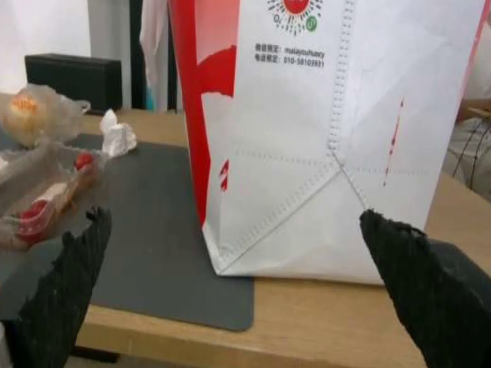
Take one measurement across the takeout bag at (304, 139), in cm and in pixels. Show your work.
Actual size: about 24.4 cm
Opposite edges: (188, 139), (449, 139)
Size in pixels = 449 - 188 = 261 px
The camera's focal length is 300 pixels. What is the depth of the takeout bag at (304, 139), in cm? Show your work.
Distance from the camera = focal length * actual size / size in pixels = 300 * 24.4 / 261 = 28.0 cm
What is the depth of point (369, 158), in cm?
26.8
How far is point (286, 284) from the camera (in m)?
0.313
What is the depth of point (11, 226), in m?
0.298
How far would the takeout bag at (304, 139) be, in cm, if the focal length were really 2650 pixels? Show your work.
Distance from the camera = focal length * actual size / size in pixels = 2650 * 24.4 / 261 = 247.7 cm
